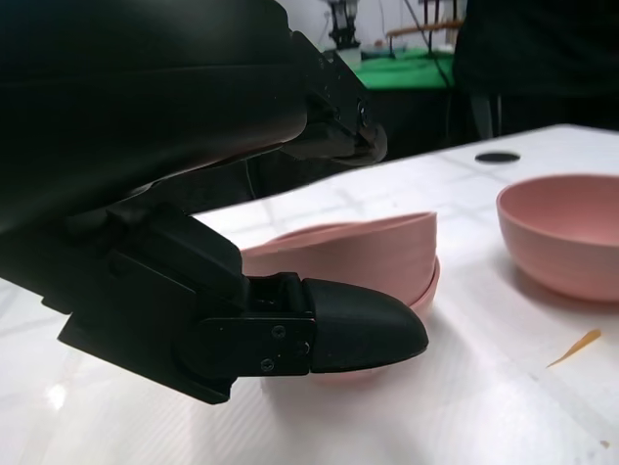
1. Point <278, 53> — depth (inches)? Round it.
That's 3 inches.
2. Say the depth of point <381, 88>. (in inches) Round it.
About 33 inches from the camera.
3. Can you estimate how far point <67, 278> is from point <261, 143> (inches)? Round it.
Just about 2 inches.
4. Can you tell how far point <534, 272> is from the camera (inches)? Round it.
Around 10 inches.
